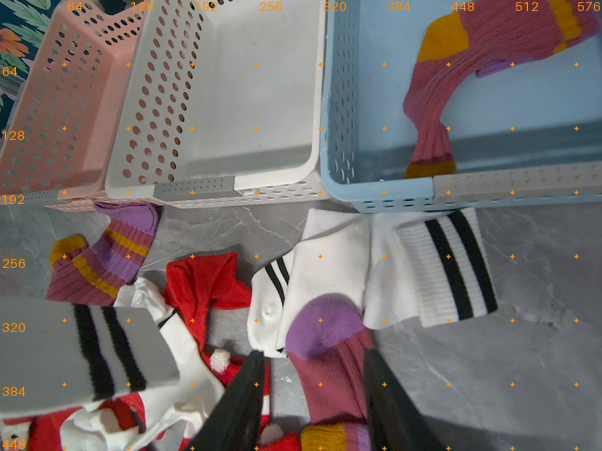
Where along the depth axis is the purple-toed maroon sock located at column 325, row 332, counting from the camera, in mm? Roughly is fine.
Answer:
206
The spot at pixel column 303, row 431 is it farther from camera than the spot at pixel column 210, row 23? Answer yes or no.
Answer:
no
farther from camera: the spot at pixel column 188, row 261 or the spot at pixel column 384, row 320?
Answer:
spot at pixel column 188, row 261
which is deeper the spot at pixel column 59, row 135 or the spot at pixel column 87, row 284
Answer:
spot at pixel column 59, row 135
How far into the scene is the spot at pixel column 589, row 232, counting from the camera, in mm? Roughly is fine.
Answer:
174
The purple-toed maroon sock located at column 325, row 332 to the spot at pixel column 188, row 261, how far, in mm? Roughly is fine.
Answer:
166
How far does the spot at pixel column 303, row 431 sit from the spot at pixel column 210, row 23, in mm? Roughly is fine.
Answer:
469
